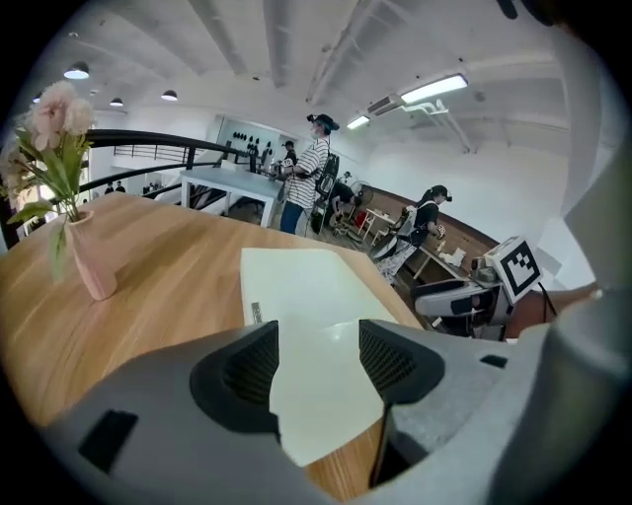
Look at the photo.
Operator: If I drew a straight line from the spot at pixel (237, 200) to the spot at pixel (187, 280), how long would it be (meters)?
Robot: That's roughly 2.896 meters.
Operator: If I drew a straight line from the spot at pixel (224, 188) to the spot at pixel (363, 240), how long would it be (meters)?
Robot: That's roughly 3.355 meters.
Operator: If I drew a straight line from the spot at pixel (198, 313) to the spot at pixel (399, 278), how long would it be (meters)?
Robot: That's roughly 2.923 meters.
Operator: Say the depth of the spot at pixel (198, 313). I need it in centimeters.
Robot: About 18.4 centimeters from the camera.
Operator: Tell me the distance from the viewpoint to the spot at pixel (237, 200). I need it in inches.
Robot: That's 102.1 inches.
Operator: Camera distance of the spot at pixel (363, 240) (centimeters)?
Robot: I'd estimate 373.7 centimeters.
